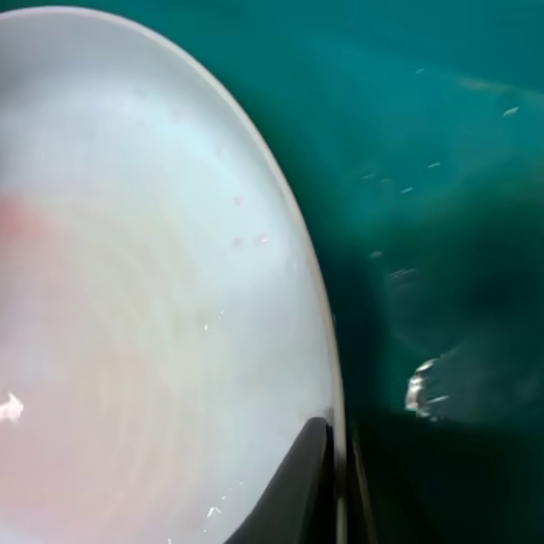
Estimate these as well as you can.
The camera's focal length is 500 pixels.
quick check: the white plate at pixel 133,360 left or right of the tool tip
Left
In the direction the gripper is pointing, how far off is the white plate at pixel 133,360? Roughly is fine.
3 cm
